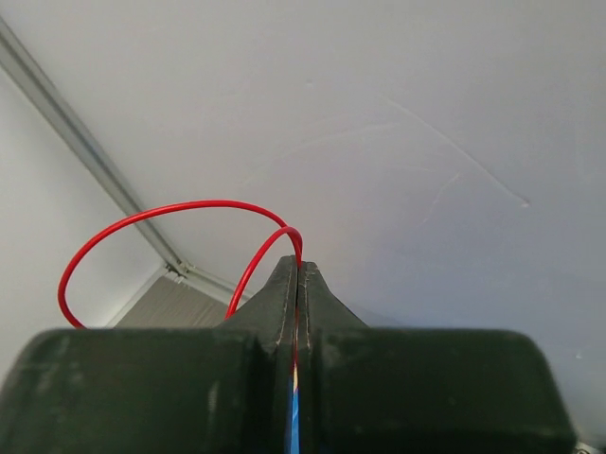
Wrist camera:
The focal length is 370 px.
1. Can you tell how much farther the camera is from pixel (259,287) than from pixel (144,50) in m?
0.285 m
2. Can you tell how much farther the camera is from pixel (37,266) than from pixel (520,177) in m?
0.333 m
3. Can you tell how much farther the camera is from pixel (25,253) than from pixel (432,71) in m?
0.333 m
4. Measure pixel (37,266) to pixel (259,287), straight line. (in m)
0.343 m
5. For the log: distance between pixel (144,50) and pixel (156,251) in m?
0.467 m
